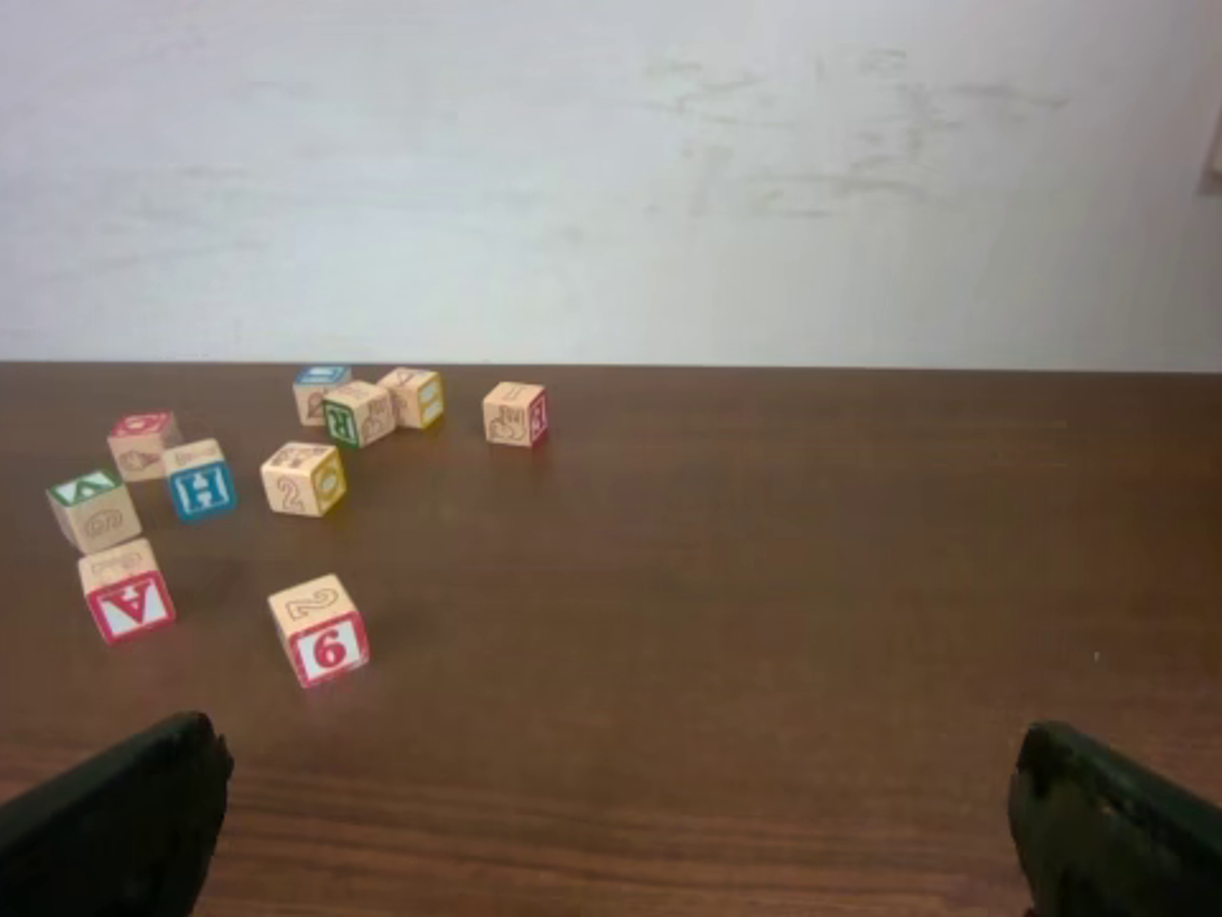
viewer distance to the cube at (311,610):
33.9 centimetres.
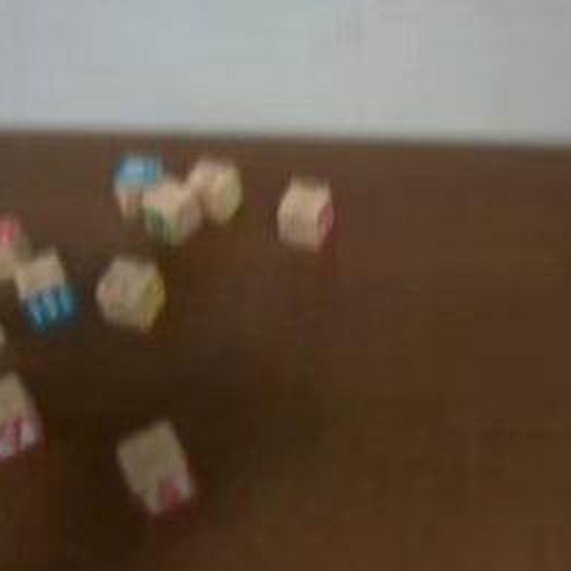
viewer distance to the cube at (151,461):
37.4 centimetres.
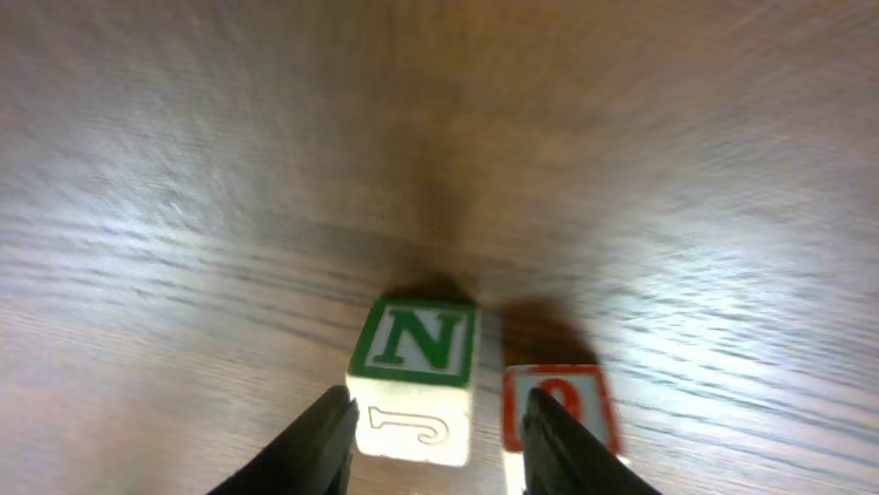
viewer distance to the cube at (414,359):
10.3 centimetres.
